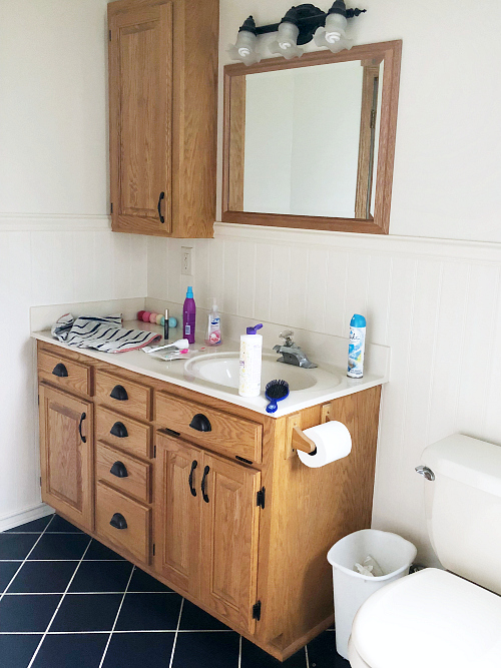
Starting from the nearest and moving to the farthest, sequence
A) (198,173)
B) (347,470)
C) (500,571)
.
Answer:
(500,571) → (347,470) → (198,173)

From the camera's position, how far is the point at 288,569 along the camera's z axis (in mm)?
1904

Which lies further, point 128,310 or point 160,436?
point 128,310

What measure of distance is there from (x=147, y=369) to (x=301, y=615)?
907mm

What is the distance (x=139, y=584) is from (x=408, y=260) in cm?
146

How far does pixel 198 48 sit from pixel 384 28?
726 millimetres

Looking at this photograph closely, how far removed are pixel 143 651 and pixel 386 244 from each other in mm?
1461

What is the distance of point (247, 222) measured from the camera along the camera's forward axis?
95.3 inches

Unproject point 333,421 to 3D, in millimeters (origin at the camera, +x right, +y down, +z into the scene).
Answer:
(241, 254, 1896)

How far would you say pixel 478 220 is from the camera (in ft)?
5.98

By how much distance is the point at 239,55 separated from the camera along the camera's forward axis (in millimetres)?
2254

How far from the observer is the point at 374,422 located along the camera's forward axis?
83.0 inches

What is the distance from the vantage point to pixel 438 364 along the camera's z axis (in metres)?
1.96

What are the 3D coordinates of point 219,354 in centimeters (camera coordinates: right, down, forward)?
(-11, 7, 234)

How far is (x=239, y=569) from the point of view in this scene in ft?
6.26

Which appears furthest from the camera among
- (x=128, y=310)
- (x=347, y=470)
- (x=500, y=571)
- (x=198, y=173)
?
(x=128, y=310)

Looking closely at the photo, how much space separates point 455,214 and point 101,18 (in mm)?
1680

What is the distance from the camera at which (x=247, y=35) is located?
7.26ft

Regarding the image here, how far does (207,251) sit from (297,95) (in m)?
0.72

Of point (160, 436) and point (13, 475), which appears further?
point (13, 475)

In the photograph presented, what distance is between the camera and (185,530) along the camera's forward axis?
6.85ft

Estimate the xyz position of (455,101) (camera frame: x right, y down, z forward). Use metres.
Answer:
(0.58, -0.65, 1.83)

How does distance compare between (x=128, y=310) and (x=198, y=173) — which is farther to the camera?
(x=128, y=310)
